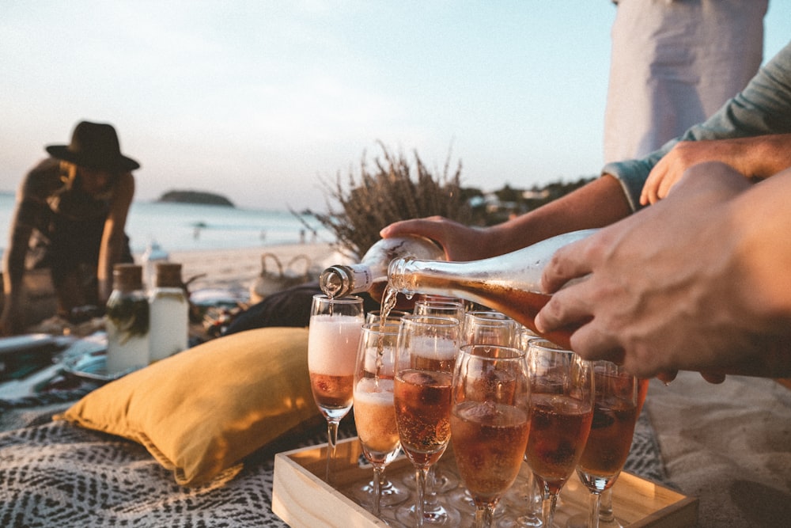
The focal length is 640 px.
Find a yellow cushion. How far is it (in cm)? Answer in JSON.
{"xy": [209, 401], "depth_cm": 104.3}
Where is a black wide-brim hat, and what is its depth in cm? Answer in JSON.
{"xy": [94, 149], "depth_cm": 227.0}
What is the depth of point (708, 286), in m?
0.515
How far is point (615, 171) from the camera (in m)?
1.245
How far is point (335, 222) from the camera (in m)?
1.719
